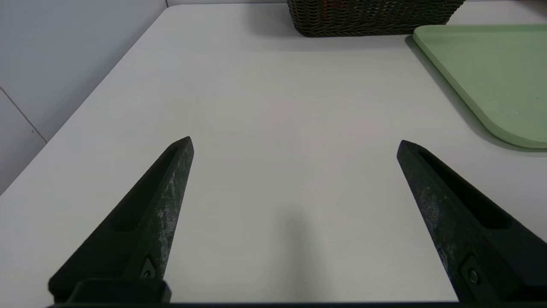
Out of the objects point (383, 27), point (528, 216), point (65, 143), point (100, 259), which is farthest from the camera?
point (383, 27)

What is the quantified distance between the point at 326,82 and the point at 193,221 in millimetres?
227

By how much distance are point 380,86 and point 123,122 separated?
28.9cm

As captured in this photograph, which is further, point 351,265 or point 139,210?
point 351,265

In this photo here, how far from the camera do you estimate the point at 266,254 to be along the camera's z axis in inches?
7.13

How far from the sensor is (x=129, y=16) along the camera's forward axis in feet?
1.423

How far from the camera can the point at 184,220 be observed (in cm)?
20.1

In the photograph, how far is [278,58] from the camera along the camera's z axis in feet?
1.247

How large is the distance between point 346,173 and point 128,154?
19.5 centimetres

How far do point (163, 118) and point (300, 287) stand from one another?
0.707 ft

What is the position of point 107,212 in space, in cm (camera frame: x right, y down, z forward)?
(-12.5, 4.3, 20.6)

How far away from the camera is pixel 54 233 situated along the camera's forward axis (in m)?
0.195

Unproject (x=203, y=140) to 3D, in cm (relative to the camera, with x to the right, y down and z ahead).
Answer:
(-6.7, -1.5, 26.4)

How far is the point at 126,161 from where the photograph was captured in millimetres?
245

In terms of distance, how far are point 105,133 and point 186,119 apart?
0.263 ft

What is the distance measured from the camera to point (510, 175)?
225 millimetres

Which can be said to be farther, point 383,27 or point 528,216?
point 383,27

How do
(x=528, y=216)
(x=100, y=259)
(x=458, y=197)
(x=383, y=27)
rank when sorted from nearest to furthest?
(x=100, y=259) → (x=458, y=197) → (x=528, y=216) → (x=383, y=27)

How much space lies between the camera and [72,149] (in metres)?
0.257

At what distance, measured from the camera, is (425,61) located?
36.8 cm

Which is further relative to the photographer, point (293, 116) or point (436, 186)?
point (293, 116)

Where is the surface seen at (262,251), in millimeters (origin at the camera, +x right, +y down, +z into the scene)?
(-7, 63, 183)

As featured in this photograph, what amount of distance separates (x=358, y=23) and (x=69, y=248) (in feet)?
1.448
